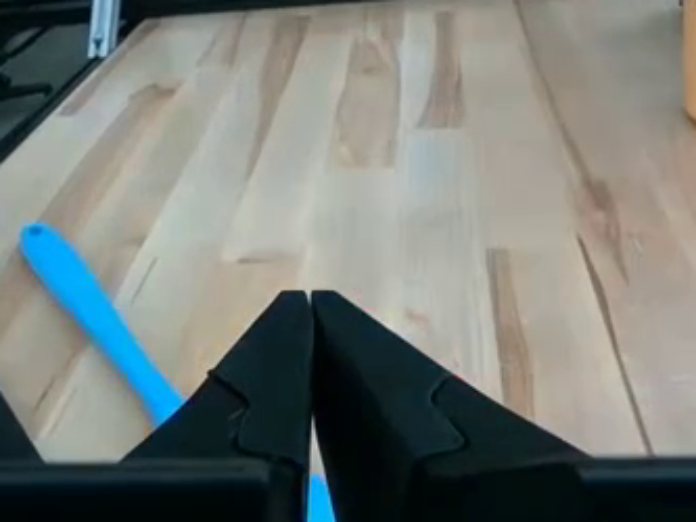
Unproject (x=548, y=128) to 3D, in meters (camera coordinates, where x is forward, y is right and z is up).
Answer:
(0.432, 0.121, 0.082)

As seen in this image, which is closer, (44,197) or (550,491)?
(550,491)

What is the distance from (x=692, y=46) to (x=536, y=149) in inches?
3.82

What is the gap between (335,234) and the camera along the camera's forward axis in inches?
14.05

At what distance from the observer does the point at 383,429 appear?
6.8 centimetres

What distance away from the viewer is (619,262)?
32.8cm

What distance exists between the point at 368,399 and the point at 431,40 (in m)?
0.54

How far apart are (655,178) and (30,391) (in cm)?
32.8

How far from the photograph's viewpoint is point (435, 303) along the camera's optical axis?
1.022ft

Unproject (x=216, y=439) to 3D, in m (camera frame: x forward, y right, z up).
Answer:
(0.063, -0.012, -0.016)

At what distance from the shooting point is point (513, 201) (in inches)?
14.63

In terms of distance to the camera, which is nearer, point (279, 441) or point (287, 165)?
point (279, 441)

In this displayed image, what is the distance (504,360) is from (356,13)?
17.74 inches

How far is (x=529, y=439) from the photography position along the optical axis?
0.214 ft

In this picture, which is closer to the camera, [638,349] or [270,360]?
[270,360]

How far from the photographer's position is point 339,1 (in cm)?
67.3

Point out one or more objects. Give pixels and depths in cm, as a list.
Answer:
- spatula (95,330): 29.4 cm

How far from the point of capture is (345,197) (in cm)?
38.6
